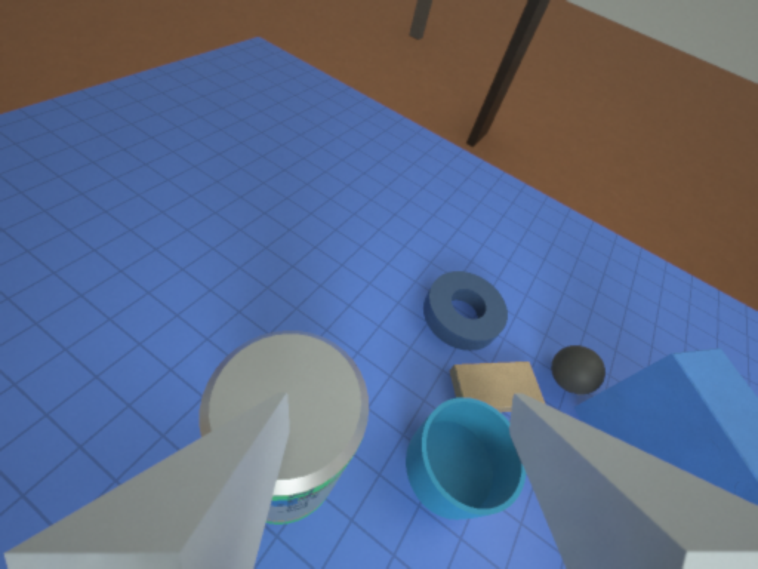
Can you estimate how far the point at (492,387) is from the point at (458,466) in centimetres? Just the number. 6.5
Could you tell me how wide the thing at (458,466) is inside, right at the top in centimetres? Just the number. 6.1
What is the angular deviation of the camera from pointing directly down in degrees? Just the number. 38
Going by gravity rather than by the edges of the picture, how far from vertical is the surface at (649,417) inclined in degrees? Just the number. 0
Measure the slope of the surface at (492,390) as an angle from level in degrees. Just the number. 0
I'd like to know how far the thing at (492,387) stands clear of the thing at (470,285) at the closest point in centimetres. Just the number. 1.7
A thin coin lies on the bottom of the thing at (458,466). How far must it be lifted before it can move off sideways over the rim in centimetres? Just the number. 3.9
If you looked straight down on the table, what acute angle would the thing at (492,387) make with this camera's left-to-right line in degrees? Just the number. 8
